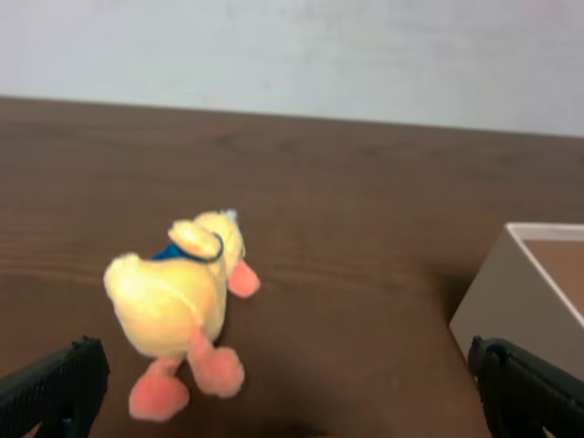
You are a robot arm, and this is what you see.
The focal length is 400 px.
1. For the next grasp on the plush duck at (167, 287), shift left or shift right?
Left.
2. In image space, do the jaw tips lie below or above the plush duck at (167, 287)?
Below.
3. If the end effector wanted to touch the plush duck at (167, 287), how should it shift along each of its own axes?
7.0 cm left, then 6.6 cm down, then 12.1 cm forward.
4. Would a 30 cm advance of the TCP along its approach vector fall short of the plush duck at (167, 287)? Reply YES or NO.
NO.
